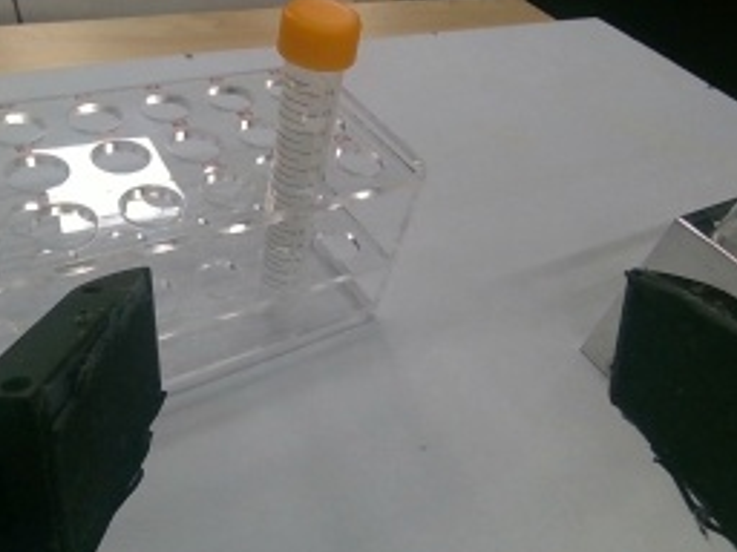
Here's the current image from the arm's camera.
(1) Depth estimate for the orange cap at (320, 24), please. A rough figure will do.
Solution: 6 inches
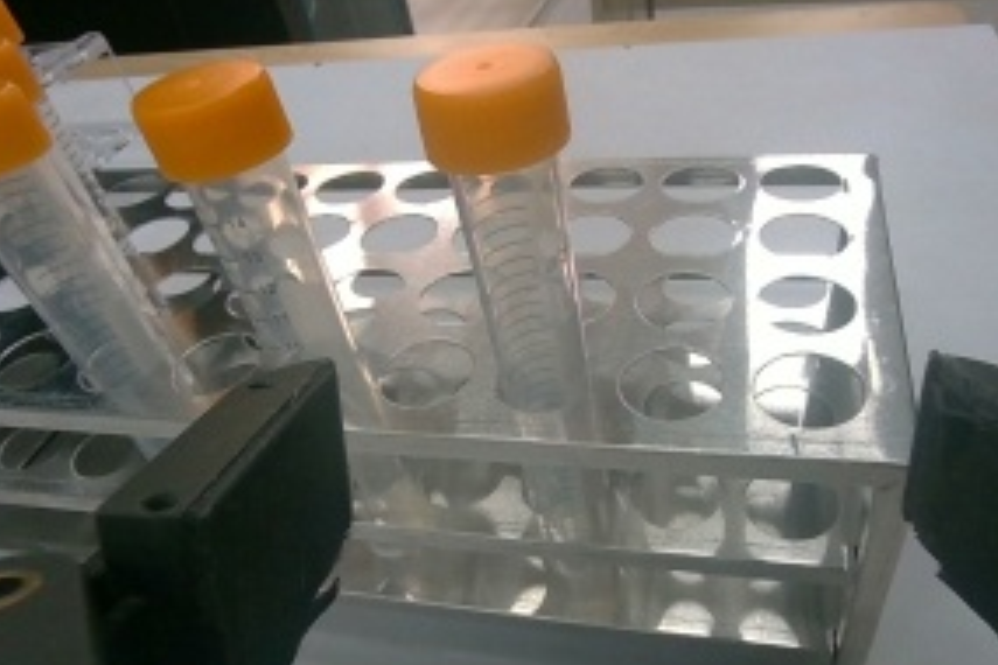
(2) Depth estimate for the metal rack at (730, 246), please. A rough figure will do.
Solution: 7 inches
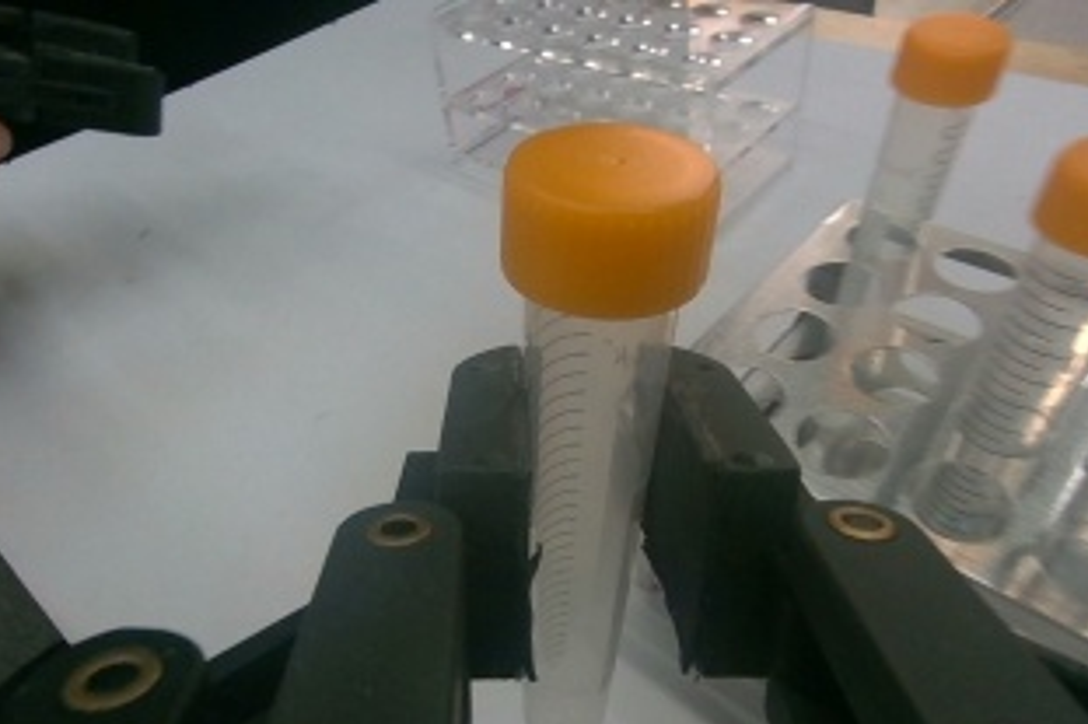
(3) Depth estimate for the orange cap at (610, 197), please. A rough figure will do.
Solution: 3 inches
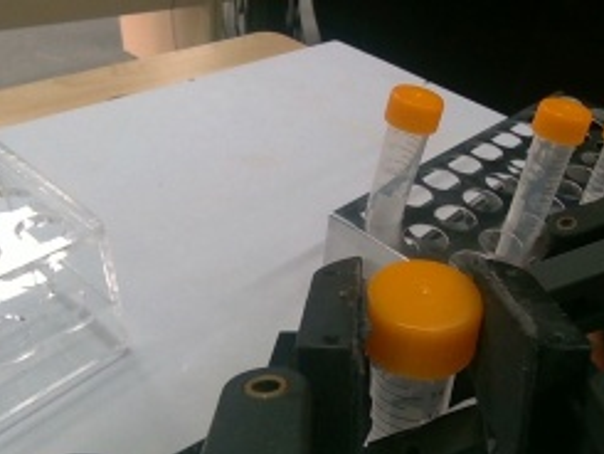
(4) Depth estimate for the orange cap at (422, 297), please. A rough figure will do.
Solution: 4 inches
